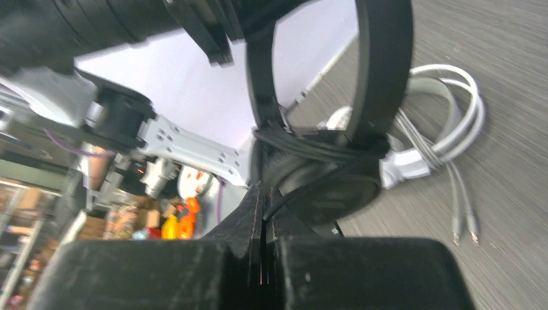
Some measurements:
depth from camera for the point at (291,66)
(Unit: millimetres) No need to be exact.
760
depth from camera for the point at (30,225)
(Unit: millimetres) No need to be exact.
2909
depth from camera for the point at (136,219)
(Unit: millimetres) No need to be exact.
3280
